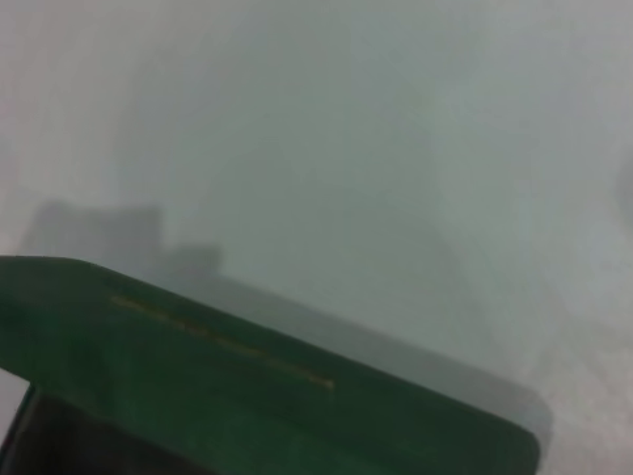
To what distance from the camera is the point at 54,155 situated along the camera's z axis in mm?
329

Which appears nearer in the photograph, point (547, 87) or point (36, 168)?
point (547, 87)

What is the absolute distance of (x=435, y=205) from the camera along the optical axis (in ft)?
0.833

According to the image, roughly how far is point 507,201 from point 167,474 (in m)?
0.137

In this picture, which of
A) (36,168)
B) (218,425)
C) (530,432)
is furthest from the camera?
(36,168)

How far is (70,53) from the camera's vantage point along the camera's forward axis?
339 mm

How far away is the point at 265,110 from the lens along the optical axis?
29.1 cm

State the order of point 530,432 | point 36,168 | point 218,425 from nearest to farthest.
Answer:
1. point 218,425
2. point 530,432
3. point 36,168

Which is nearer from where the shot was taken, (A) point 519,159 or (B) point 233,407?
(B) point 233,407

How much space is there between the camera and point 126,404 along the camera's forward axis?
0.595ft

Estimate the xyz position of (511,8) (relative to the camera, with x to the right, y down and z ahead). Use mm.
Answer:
(65, -77, 265)

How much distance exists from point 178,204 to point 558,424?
15.4cm

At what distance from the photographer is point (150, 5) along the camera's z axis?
1.075 ft

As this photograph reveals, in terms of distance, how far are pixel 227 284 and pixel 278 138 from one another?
0.181 ft

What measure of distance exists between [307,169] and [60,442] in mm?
122

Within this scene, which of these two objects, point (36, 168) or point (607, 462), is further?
point (36, 168)

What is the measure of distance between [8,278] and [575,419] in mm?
160

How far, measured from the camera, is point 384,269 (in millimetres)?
254

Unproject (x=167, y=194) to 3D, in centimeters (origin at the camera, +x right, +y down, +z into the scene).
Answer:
(-5.5, -1.6, 30.0)

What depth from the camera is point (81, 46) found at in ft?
1.106

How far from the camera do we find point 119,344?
18.9 centimetres

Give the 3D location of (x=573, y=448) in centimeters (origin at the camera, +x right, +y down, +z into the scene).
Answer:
(7.2, 5.9, 22.0)

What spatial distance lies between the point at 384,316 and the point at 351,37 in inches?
4.01
